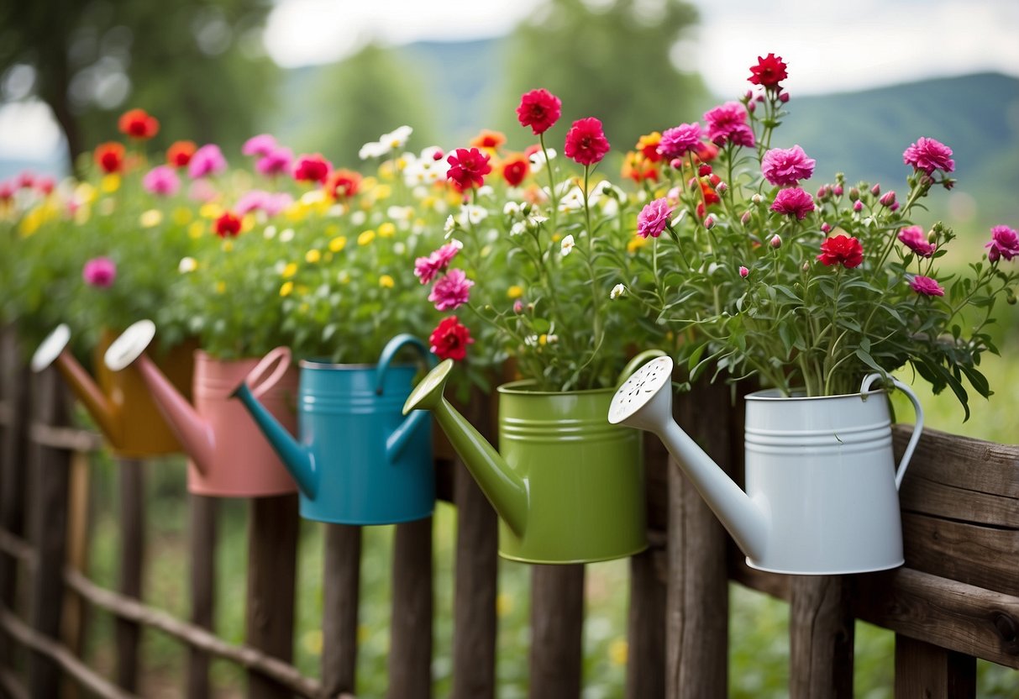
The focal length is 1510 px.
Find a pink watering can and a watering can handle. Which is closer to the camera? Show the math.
Pink watering can: pixel (219, 416), depth ≈ 219.9 cm
Watering can handle: pixel (915, 426), depth ≈ 162.1 cm
Depths: 162.1 < 219.9
Answer: watering can handle
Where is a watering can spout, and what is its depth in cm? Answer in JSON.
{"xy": [692, 459], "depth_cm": 157.6}
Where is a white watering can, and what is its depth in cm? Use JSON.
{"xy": [792, 473], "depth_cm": 155.6}
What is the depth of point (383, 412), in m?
1.960
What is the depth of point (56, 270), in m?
3.063
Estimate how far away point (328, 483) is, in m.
1.983
